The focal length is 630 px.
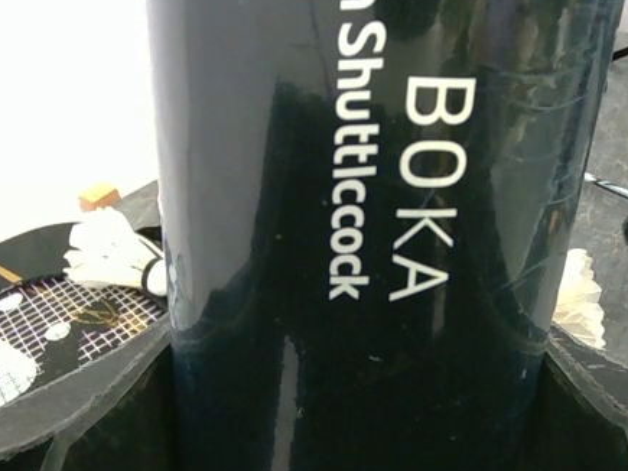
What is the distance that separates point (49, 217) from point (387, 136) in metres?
0.653

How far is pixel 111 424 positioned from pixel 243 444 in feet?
0.063

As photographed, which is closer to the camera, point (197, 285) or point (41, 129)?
point (197, 285)

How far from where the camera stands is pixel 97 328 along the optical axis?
1.598 feet

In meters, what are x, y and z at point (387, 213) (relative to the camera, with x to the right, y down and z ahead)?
(0.009, -0.003, 0.074)

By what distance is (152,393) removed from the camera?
0.108 metres

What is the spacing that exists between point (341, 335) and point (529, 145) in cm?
3.3

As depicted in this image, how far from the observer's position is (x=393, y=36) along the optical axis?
0.067m

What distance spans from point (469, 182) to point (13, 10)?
610 mm

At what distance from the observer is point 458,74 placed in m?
0.068

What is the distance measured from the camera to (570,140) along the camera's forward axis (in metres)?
0.078

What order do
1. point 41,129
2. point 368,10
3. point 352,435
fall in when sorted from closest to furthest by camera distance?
point 368,10
point 352,435
point 41,129

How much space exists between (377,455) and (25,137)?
0.616m

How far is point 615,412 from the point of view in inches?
3.22

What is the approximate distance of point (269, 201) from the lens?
3.05 inches

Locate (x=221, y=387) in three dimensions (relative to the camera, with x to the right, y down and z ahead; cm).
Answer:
(-1.3, 2.2, 9.3)

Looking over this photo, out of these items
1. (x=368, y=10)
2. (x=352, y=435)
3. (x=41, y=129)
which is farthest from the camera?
(x=41, y=129)

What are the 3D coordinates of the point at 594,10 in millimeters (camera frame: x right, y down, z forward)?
(33, -27, 71)

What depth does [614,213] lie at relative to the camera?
19.06 inches

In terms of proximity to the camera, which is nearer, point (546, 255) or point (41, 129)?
point (546, 255)

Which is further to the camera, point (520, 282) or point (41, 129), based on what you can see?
point (41, 129)

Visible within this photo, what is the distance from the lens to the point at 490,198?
2.95 inches
